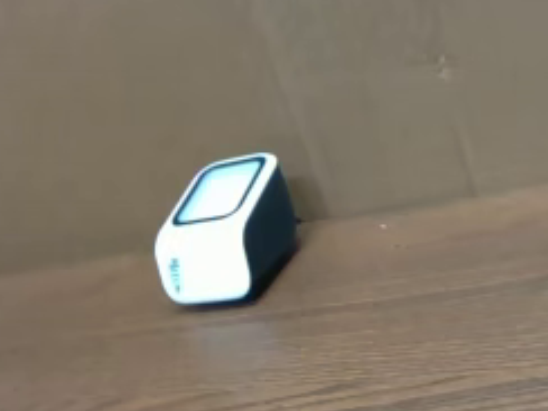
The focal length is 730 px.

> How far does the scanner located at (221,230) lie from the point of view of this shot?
That's 0.582m.
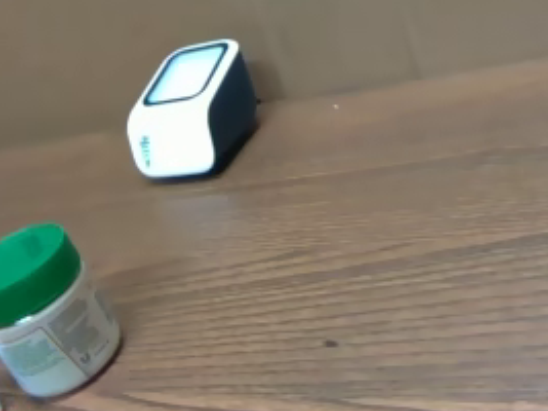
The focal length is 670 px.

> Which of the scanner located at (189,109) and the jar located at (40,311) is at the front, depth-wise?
Going with the jar.
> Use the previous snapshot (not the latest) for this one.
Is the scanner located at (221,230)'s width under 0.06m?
Nope.
